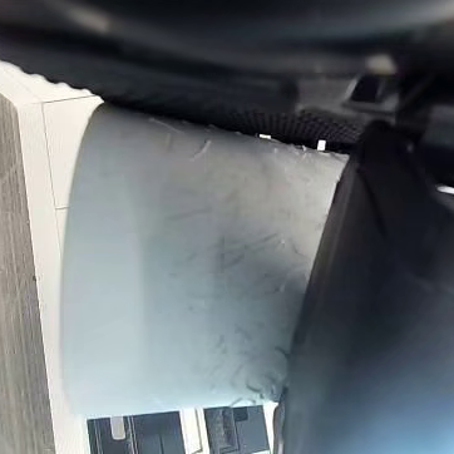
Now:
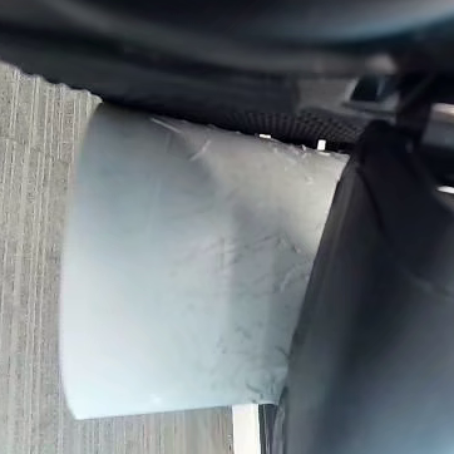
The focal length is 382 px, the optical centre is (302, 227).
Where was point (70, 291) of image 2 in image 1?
moved
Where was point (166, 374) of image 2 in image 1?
moved
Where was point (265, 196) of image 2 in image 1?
moved
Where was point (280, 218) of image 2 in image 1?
moved
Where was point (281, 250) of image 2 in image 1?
moved
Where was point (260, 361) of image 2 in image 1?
moved
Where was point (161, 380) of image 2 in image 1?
moved
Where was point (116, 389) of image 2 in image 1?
moved
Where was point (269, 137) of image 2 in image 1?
moved
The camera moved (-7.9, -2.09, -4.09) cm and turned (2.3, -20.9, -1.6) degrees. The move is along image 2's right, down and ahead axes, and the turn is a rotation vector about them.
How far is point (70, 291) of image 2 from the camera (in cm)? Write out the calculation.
Same point in image 1: it moved, so can't triangulate
Depth by eye ≈ 8.4 cm
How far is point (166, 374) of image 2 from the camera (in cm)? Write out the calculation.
Same point in image 1: it moved, so can't triangulate
Depth by eye ≈ 9.1 cm
